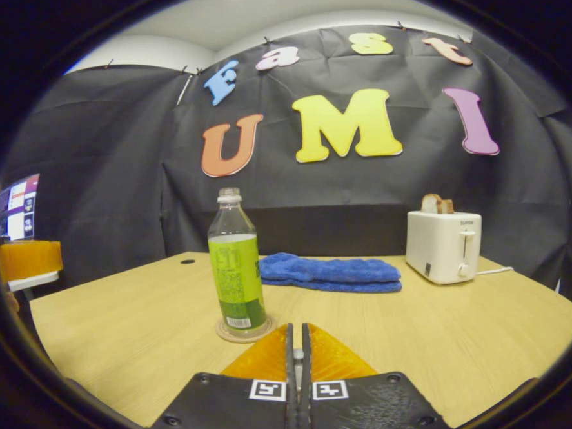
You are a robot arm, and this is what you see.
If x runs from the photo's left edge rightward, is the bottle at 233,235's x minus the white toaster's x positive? no
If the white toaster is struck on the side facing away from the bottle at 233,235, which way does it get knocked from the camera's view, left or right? left
